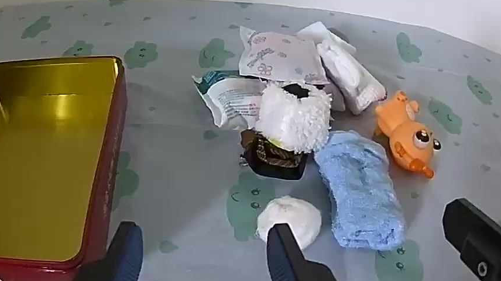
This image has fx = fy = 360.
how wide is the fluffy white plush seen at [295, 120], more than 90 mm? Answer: no
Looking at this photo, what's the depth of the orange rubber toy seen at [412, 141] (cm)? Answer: 29.3 cm
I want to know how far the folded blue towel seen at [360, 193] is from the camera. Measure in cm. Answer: 26.7 cm
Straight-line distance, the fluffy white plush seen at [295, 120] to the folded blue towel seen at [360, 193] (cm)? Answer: 8.1 cm
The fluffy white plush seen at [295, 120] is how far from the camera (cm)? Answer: 29.2 cm
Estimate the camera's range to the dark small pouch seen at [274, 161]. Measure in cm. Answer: 29.3 cm
